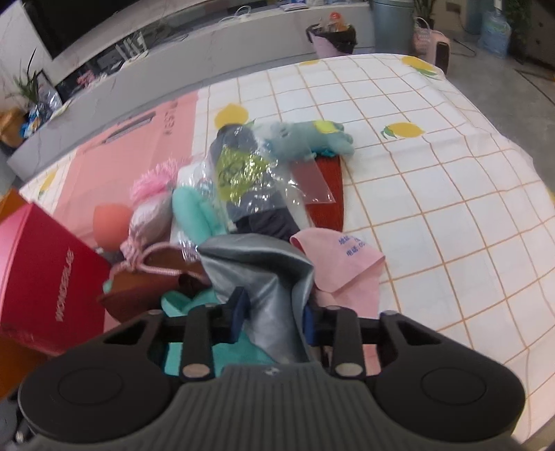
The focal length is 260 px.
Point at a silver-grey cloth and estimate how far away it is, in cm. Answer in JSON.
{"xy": [264, 271], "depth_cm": 12.7}
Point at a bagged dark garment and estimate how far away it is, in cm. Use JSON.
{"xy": [241, 174], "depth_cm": 19.7}
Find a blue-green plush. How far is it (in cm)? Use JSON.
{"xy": [309, 139], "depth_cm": 22.3}
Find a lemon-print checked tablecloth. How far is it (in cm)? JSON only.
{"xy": [434, 194], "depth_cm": 20.4}
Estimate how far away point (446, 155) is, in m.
0.221
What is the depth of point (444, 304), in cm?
15.8
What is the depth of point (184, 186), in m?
0.222
